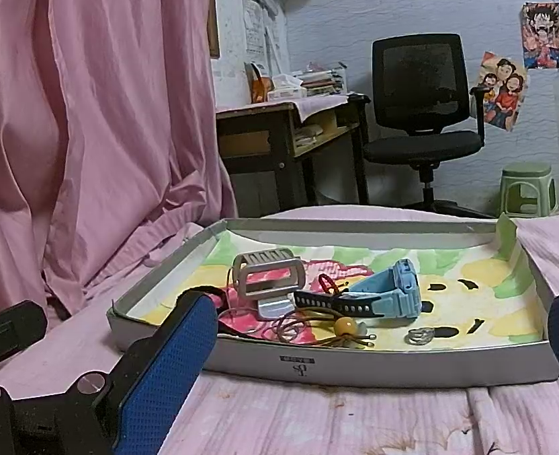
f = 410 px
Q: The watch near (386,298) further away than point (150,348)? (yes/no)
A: Yes
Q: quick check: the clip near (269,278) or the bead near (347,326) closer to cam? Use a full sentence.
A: Between the clip near (269,278) and the bead near (347,326), the one more in the foreground is the bead.
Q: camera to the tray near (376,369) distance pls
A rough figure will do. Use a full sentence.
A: From the viewpoint of this photo, the tray near (376,369) is 25 cm away.
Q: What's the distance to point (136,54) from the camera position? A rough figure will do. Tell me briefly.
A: The z-distance from the camera to point (136,54) is 87 cm.
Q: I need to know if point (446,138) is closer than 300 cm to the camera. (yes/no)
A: Yes
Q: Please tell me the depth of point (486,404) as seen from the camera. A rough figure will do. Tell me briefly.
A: The camera sees point (486,404) at a depth of 21 cm.
